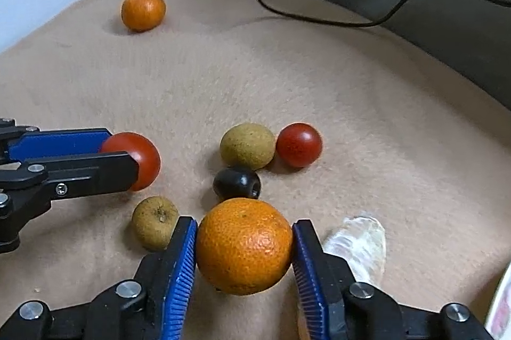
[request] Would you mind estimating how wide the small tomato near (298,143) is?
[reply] Approximately 25 mm.
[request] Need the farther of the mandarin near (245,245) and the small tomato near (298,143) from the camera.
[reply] The small tomato.
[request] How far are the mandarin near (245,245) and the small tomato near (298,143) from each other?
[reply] Approximately 84 mm.
